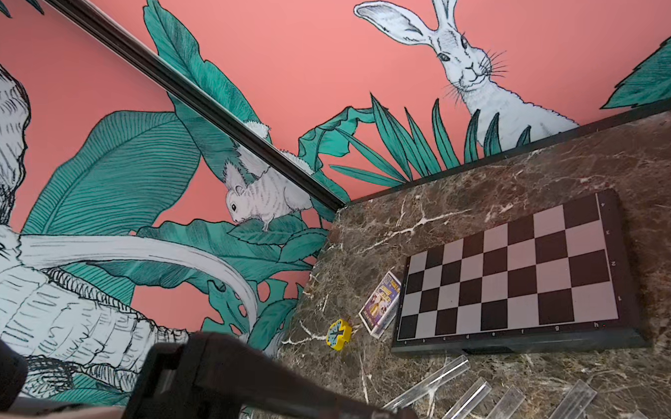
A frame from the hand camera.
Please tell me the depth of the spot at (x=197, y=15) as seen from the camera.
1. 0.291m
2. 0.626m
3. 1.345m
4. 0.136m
2.

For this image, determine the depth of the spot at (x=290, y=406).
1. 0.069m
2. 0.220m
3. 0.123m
3.

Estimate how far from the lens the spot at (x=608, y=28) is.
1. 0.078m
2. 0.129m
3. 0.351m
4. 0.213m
3.

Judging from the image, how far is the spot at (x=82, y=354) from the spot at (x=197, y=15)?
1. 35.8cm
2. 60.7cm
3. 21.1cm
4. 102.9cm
2.

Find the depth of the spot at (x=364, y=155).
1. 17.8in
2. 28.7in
2.

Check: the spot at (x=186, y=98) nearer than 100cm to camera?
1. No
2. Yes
2.

